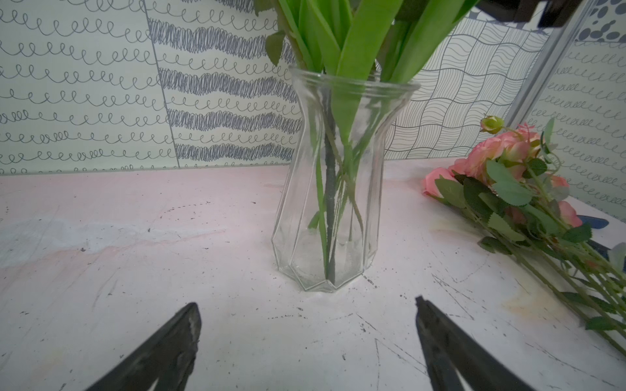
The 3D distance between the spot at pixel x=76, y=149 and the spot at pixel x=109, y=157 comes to 4.2 cm.
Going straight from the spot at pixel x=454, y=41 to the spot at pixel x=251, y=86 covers 40.5 cm.
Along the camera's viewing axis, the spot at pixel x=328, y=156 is 15.3 cm out.
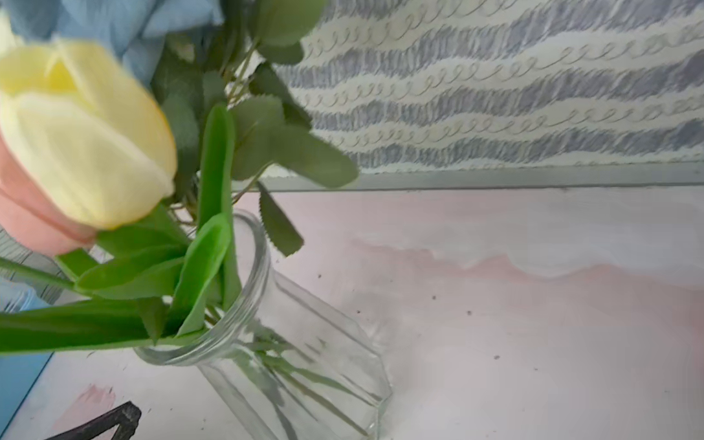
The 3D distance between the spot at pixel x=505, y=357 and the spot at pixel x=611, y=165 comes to 18.7 cm.
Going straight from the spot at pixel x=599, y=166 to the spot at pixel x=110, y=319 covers 39.5 cm.
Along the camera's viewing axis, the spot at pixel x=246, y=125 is 21.6 cm out.
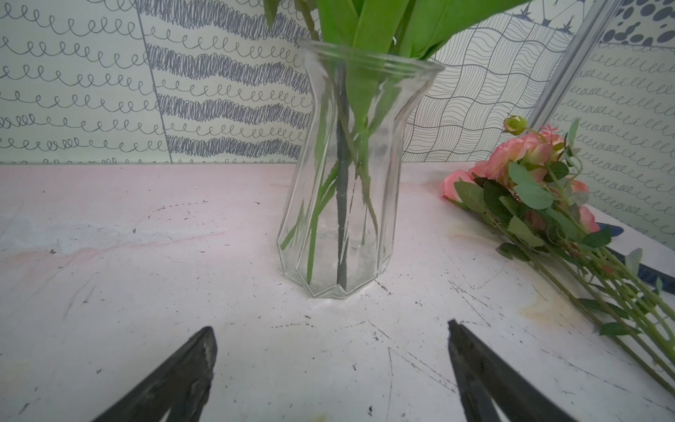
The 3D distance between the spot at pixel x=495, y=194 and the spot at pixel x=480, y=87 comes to 29.5 cm.
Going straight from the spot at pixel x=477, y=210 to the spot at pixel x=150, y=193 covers 44.1 cm.
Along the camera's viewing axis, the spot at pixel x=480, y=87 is 50.0 cm out.
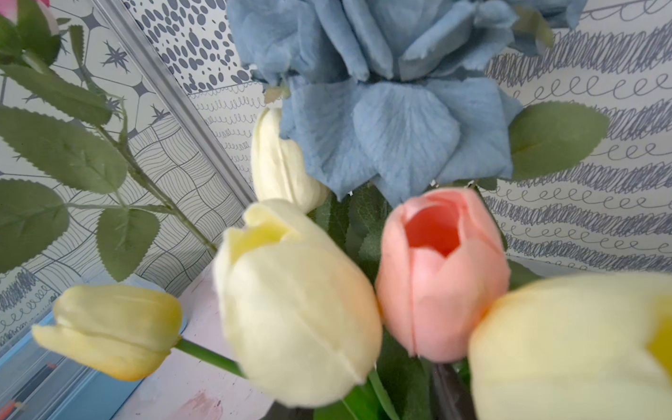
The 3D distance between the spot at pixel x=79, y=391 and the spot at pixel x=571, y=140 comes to 59.8 cm.
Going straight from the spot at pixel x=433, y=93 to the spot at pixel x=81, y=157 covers 18.1 cm.
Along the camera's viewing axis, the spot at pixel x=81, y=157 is 18.0 cm out.
